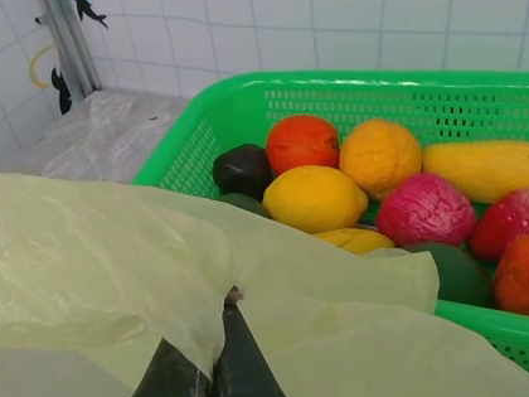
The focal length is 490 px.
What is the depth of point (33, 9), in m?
0.760
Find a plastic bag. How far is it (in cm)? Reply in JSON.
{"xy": [11, 264], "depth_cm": 11.7}
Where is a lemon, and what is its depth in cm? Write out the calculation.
Pixel: (311, 198)
Edge pixels: (263, 199), (367, 199)
Span in the image = 367 − 263 = 104 px
True span ≈ 8.8 cm
Distance from the camera = focal length × true span ÷ span in the image = 490 × 8.8 ÷ 104 = 41.5 cm
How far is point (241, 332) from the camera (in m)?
0.074
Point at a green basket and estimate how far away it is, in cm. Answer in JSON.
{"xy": [446, 106], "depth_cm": 45.1}
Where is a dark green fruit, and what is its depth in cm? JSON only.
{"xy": [465, 284], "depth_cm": 31.7}
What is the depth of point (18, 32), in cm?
74.4
